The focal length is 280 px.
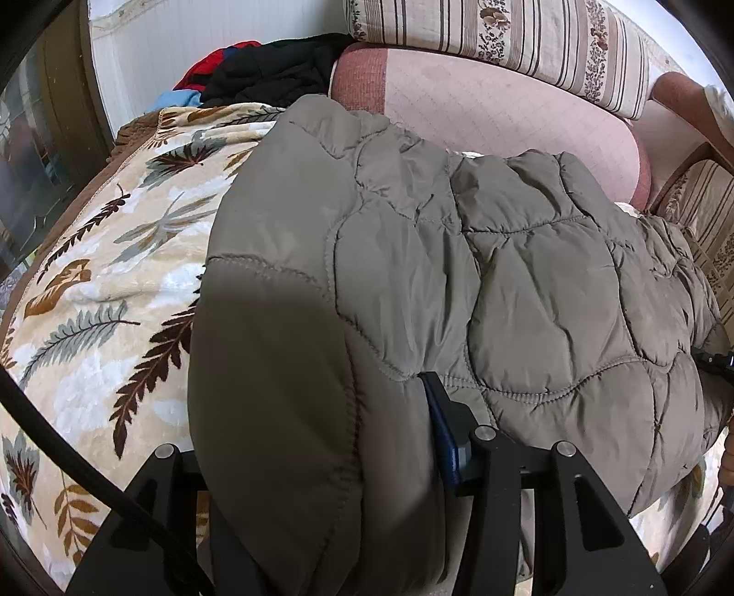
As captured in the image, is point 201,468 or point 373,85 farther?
point 373,85

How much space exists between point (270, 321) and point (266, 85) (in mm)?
608

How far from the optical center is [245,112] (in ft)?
1.345

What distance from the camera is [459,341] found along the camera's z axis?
0.126 meters

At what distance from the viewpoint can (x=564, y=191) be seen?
14.8 centimetres

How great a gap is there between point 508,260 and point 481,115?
0.428 meters

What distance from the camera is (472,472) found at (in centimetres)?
6.0

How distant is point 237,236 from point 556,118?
61.4 centimetres

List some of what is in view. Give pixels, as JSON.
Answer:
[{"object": "olive quilted puffer jacket", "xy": [504, 284]}, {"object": "leaf-patterned blanket", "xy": [114, 284]}, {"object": "striped cushion", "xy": [504, 32]}]

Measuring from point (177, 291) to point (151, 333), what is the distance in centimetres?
4.7

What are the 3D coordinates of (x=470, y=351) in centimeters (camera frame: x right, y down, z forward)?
(4.9, 2.1, 12.5)

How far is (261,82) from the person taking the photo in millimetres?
426

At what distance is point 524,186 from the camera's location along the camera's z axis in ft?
0.524

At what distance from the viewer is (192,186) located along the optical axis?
330 mm

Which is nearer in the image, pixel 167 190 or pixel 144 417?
pixel 144 417

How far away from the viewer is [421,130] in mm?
428

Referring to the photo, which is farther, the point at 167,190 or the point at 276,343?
the point at 167,190

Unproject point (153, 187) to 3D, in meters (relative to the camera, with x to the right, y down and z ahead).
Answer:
(-0.344, -0.194, 0.334)
